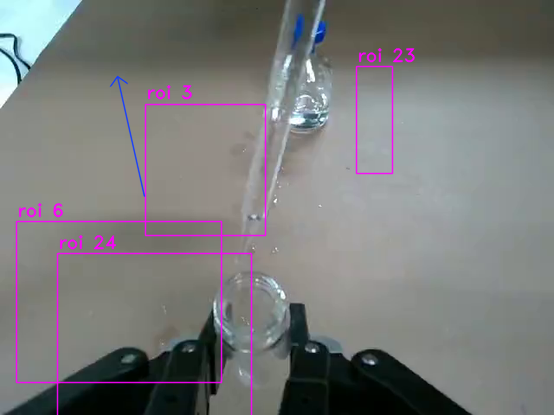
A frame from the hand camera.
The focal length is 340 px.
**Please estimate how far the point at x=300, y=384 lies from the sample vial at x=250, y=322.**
Roughly 5.1 centimetres

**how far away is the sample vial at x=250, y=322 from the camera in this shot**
Roughly 13.2 centimetres

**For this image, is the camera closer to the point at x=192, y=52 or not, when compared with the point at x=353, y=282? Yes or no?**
No

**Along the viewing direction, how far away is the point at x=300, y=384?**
Roughly 8.5 centimetres

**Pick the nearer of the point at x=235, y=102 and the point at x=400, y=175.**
The point at x=400, y=175

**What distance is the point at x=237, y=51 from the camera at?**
Roughly 48.7 centimetres

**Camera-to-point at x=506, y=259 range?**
Roughly 28.7 centimetres

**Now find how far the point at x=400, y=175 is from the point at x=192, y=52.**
Roughly 35.3 centimetres

